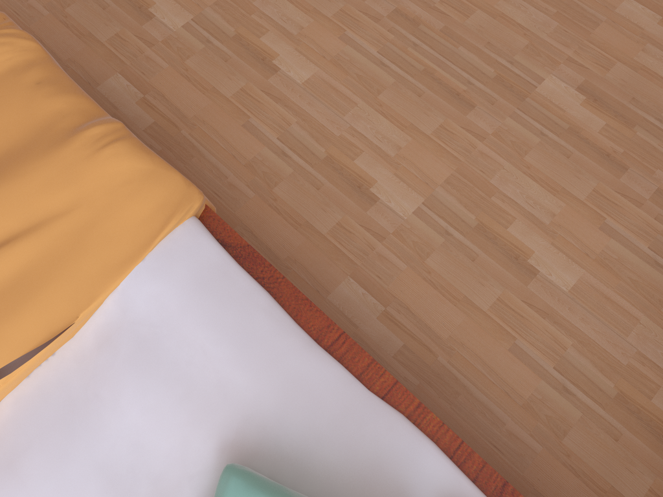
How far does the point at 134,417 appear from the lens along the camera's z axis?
0.84 m

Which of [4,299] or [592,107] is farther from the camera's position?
[592,107]

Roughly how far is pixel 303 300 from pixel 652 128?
40.6 inches

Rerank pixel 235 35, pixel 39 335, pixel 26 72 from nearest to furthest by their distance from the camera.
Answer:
pixel 39 335 → pixel 26 72 → pixel 235 35

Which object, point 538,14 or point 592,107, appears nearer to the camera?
point 592,107

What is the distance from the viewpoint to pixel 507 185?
1.35m

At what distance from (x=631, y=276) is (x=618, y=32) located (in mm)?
703

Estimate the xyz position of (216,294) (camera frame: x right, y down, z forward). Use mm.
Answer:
(-183, 73, 915)

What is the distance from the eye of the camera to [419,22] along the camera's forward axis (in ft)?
5.07

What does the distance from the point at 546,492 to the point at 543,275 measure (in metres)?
0.44

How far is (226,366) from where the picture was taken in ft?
2.83

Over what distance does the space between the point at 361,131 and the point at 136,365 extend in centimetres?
80

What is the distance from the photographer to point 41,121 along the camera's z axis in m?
1.03

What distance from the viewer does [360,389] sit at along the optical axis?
872 mm

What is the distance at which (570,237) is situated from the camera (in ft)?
4.25

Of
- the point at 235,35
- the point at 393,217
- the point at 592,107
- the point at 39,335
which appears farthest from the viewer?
the point at 235,35

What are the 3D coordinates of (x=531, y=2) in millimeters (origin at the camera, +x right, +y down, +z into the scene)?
(550, -676, 1575)

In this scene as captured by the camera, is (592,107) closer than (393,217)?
No

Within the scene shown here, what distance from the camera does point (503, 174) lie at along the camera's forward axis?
1361mm

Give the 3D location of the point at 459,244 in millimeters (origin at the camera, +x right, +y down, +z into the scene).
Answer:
(287, -8, 1287)

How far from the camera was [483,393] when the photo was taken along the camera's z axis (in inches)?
45.6

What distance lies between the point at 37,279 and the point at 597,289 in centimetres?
110

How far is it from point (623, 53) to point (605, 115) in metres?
0.21
